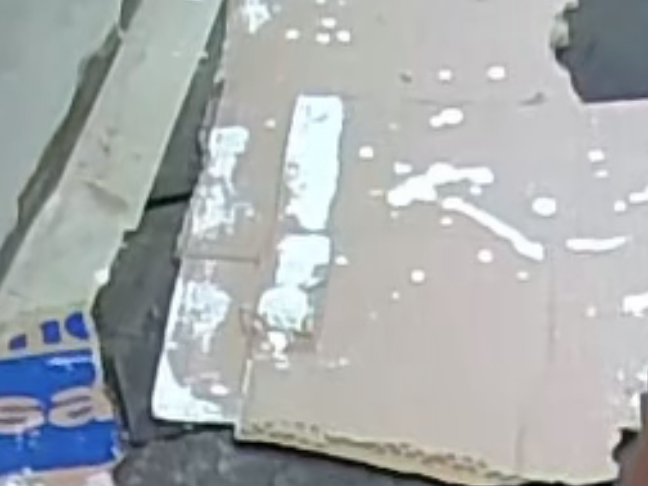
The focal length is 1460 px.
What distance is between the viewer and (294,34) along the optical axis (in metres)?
0.818

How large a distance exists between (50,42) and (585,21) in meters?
0.301

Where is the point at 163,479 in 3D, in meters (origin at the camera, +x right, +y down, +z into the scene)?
(-0.067, 0.099, 0.610)

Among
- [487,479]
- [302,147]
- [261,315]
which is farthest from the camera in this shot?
[302,147]

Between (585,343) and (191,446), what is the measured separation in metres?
0.177

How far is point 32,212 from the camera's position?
730 mm

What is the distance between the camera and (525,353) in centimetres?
64.5

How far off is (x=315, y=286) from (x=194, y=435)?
0.311 feet

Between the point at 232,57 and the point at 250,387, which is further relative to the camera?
the point at 232,57

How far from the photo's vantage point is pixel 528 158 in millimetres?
736

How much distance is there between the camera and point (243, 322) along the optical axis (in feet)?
2.181

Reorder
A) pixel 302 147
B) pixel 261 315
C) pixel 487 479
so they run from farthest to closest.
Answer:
pixel 302 147, pixel 261 315, pixel 487 479

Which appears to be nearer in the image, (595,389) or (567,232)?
(595,389)

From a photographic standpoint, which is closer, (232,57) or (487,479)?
(487,479)

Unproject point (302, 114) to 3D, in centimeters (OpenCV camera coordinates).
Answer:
(-1.2, -6.7, 76.4)

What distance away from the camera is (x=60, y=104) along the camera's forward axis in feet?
2.407

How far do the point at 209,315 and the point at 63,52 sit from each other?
17.0 centimetres

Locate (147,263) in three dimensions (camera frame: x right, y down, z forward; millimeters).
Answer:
(-85, 10, 698)

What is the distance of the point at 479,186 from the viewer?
718 mm

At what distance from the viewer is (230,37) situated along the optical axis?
0.817 meters

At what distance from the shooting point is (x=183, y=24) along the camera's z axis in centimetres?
83.7

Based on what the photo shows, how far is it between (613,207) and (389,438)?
0.176 metres

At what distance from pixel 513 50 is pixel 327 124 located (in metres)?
0.119
